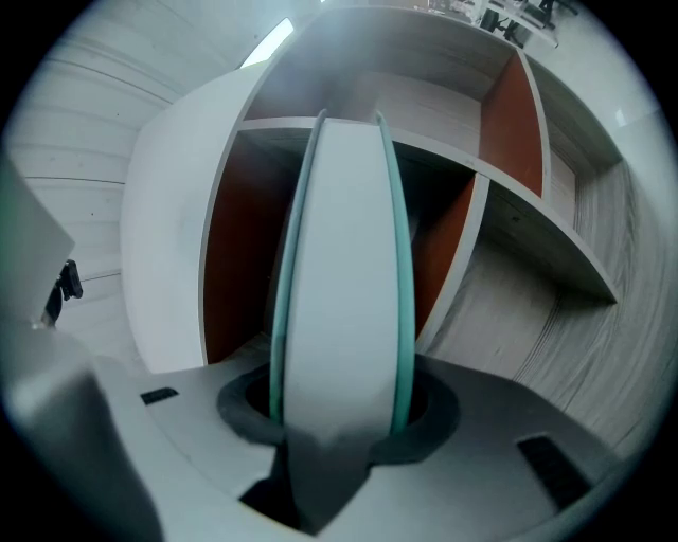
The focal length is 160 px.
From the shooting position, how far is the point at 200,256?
138 mm

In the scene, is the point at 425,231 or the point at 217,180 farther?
the point at 425,231

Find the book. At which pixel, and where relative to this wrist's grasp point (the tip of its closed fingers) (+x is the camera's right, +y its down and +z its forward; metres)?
(345, 264), offset (0.011, -0.055, -0.034)

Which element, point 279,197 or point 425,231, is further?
point 279,197

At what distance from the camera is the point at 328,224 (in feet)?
0.253

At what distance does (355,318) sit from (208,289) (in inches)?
6.90

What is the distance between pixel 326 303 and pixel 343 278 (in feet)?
0.043

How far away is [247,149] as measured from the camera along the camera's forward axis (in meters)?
0.132

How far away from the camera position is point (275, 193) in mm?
208

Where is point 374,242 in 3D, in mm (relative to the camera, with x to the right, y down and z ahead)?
(17, -12, 74)

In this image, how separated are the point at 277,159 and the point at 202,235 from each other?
0.129 metres

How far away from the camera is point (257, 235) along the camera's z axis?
206 mm

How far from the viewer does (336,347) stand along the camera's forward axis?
63 millimetres

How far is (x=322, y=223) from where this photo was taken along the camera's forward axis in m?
0.077

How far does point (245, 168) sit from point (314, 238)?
0.474ft

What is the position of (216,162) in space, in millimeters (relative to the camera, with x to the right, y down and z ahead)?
(-272, -237, 268)

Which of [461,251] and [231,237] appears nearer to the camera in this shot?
[461,251]

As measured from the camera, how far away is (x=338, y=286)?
0.071 metres
